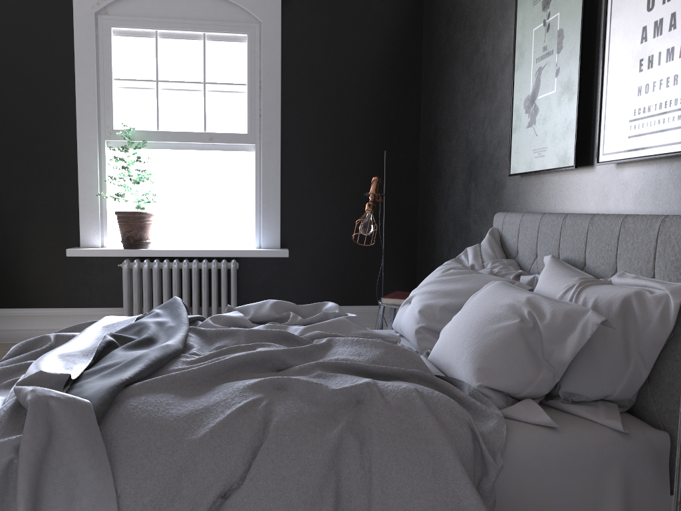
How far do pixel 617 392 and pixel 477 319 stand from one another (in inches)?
21.8

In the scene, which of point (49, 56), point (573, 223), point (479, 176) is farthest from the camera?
point (49, 56)

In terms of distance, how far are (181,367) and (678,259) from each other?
1824 mm

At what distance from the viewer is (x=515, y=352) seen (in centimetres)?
214

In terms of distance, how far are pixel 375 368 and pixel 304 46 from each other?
4.28 meters

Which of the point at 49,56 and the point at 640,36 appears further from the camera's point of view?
the point at 49,56

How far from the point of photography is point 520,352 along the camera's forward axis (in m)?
2.14

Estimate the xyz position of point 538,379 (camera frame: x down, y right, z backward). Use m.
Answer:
(0.40, 0.71, -2.11)

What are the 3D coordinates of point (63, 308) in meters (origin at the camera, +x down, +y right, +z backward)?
(0.39, -2.64, -5.61)

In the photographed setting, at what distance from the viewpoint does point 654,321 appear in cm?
202

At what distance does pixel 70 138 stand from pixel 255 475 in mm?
4725

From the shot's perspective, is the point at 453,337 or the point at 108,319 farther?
the point at 108,319

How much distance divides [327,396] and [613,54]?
1.93 meters

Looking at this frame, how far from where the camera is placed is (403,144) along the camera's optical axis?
232 inches

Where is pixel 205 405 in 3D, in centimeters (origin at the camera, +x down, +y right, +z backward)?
(45, -44, -192)

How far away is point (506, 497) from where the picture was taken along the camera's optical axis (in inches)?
75.4

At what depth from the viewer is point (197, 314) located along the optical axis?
5443 mm

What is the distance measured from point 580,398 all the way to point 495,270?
1080 mm

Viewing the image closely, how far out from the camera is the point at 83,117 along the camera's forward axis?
5339 mm

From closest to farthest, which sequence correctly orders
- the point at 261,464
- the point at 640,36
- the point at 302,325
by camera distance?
the point at 261,464 → the point at 640,36 → the point at 302,325

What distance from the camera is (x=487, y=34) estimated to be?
13.6 feet

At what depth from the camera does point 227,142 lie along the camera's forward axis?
219 inches

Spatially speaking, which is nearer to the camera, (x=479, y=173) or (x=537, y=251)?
(x=537, y=251)
